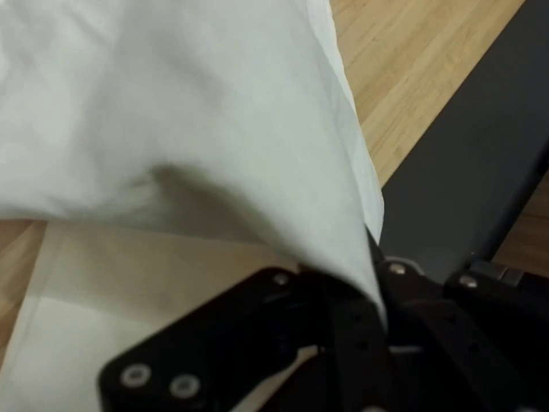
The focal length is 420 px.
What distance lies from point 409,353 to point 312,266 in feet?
0.13

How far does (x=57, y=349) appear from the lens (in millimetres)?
243

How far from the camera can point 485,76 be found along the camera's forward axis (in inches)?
81.69

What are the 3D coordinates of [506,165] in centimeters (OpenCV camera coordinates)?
(131.3, -22.9, 238.7)

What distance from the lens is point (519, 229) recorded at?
7.935 ft

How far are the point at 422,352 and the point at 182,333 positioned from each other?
54 mm

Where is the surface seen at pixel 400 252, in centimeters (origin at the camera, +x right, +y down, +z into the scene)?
(58.2, 21.4, 195.2)

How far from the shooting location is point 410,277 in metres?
0.12

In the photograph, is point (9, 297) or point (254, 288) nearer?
point (254, 288)

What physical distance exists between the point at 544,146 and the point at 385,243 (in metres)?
1.52

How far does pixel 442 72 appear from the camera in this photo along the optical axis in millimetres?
440

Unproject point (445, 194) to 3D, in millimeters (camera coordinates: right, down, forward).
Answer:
(841, -55, 2068)

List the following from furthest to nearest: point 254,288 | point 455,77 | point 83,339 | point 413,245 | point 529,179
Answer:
point 529,179 > point 413,245 > point 455,77 > point 83,339 > point 254,288

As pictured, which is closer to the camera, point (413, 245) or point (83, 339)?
point (83, 339)

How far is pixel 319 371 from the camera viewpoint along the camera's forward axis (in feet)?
0.29

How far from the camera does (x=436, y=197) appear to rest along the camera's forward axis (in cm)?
202.4

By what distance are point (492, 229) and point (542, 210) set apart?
30.9 centimetres

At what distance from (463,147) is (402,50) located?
1.88m

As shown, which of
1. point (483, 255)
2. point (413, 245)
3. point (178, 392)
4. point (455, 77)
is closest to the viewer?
point (178, 392)

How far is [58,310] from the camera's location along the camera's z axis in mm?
242

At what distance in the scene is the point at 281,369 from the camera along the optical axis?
0.12 metres

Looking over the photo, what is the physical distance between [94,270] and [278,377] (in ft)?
0.55

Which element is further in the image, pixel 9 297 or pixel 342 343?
pixel 9 297
